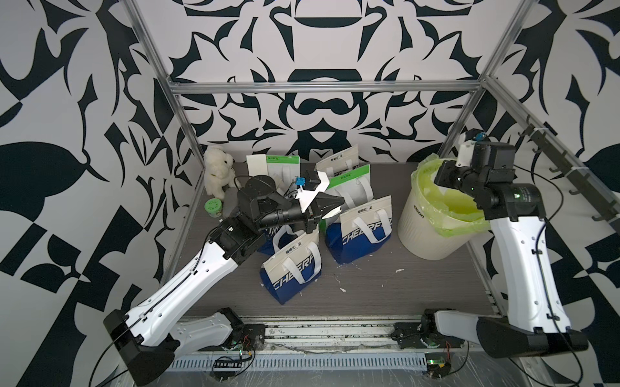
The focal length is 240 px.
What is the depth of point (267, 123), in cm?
111.2
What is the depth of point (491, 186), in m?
0.442
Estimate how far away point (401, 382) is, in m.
0.682
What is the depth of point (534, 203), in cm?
42.2
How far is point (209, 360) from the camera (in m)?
0.713
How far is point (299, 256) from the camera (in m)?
0.701
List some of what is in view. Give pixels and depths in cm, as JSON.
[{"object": "white plush bear toy", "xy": [219, 172], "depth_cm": 97.5}, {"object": "green round lid jar", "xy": [213, 208], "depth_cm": 100.8}]
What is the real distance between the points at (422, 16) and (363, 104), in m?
0.349
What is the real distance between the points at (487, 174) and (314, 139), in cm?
80.8
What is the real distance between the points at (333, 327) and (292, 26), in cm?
98.9
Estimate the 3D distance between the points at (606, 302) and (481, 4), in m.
0.884
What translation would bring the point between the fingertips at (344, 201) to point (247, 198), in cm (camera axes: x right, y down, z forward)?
-19.1, -1.1, -12.9
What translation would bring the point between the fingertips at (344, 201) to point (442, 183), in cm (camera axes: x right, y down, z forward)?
24.8, -4.1, 3.8
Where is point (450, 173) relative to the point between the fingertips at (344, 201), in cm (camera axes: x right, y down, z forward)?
26.1, -6.7, 2.4
